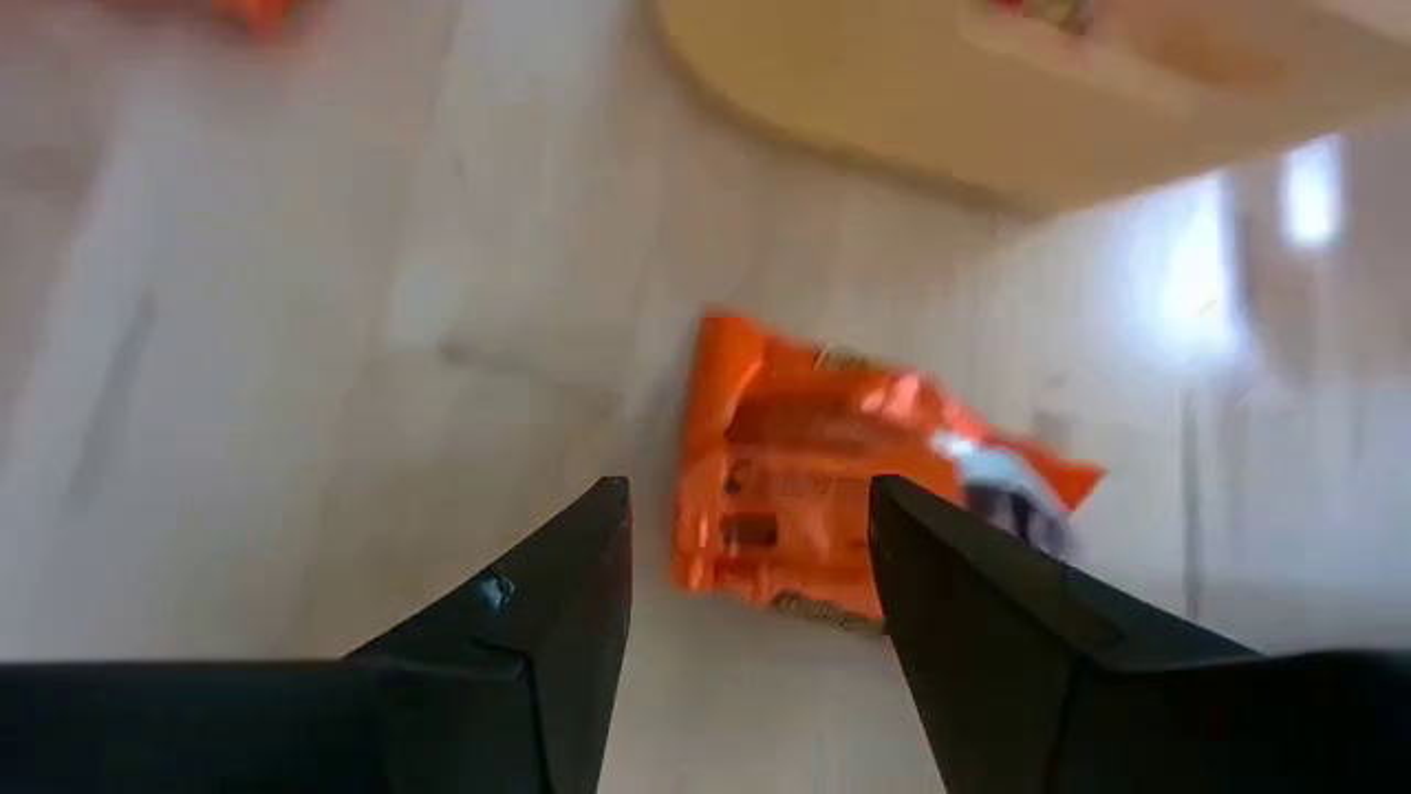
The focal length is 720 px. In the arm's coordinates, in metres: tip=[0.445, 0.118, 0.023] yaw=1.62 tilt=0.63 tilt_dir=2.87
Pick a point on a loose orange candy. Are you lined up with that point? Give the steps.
Loose orange candy: at (805, 477)
Where the gripper would land if lowered vertically: (754, 519)
Gap right in the image ≈ 0.009 m
Gap up in the image ≈ 0.008 m
Image right, in the arm's axes = (cos(yaw), sin(yaw)) = (cos(1.62), sin(1.62)) = (-0.049, 0.999)
Image up, in the arm's axes = (-sin(yaw), cos(yaw)) = (-0.999, -0.049)
Move = gap right × image right + gap up × image up = 0.009 × (-0.049, 0.999) + 0.008 × (-0.999, -0.049) = (-0.008, 0.009) m
Goal = tip + move = (0.445, 0.118) + (-0.008, 0.009) = (0.437, 0.127) m
Length of the move = √((-0.008)² + 0.009²) = 0.012 m
Lined up (within 0.02 m)? 0.012 < 0.02, so yes
